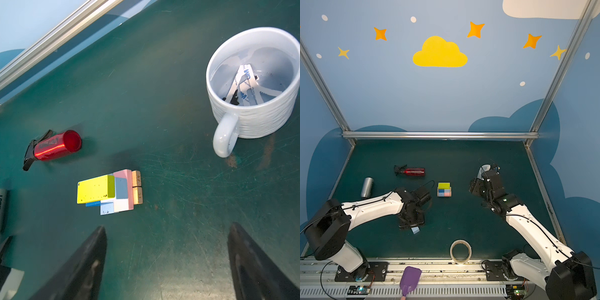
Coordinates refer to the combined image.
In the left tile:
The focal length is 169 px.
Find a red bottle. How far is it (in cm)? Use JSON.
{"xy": [56, 148], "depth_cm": 35.9}
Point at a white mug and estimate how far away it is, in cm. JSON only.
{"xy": [256, 85], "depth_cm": 23.9}
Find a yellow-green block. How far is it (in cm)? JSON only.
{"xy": [96, 188], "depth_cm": 24.0}
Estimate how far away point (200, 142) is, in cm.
26.8
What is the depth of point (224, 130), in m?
0.181
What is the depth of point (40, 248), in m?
0.362
